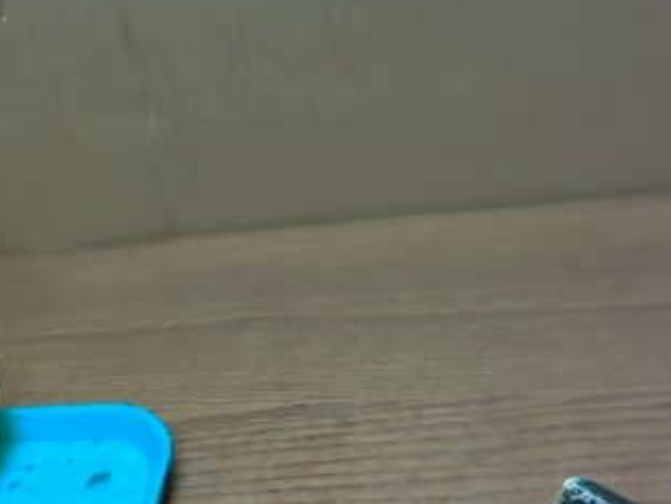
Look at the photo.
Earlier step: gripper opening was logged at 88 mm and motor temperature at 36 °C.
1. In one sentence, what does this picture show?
It shows a mostly empty wood-grain surface with part of a bright blue tray in one corner and a plain grey-green surface behind.
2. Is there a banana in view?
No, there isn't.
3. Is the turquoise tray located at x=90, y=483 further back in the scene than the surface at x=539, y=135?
No
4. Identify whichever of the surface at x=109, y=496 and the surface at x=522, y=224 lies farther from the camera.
surface at x=522, y=224
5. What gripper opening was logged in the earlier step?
88 mm
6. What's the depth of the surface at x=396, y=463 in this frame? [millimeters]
362
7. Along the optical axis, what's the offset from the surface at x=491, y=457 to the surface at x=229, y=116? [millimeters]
229
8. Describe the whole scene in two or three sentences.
A brown wood-grain surface fills the lower part of the view, with a plain grey-green surface behind it. A bright blue tray with rounded corners is partly visible at the lower left, with a few dark spots inside it. The tip of a dark, speckled object pokes in at the lower right.
